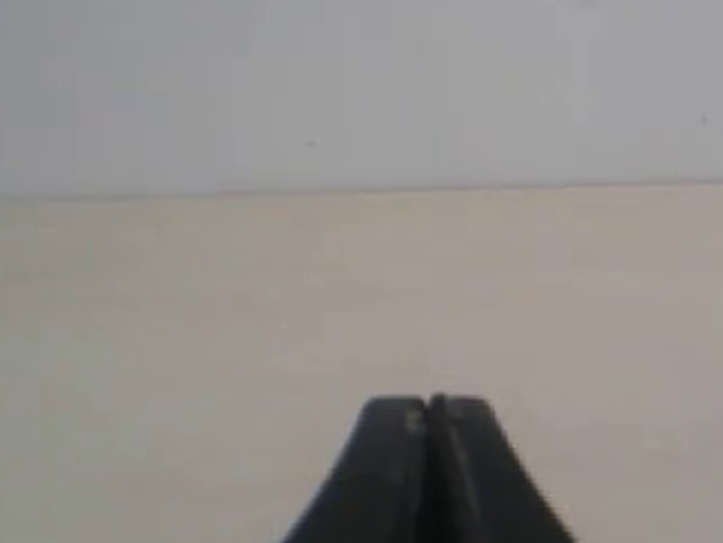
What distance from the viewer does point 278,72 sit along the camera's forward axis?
0.65 meters

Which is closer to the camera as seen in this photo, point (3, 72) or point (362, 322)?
point (362, 322)

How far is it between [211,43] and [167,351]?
7.69 inches

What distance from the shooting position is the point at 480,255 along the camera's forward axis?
0.62 m

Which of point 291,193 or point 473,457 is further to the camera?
point 291,193

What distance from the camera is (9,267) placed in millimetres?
628

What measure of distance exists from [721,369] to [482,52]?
0.24 m

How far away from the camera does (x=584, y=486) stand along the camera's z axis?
1.461 ft

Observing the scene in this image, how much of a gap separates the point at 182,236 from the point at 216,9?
13.5 centimetres

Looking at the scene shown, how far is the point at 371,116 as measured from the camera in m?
0.67

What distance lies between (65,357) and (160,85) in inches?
7.49

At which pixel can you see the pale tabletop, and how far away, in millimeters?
(54,369), 537 millimeters

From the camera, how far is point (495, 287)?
23.17 inches

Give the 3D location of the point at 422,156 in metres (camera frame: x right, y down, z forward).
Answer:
(0.038, -0.073, 0.683)

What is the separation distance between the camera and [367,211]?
26.59 inches

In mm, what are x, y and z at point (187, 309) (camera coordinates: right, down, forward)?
(-90, 19, 580)

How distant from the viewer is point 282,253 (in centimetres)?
63.0

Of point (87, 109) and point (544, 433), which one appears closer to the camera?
point (544, 433)
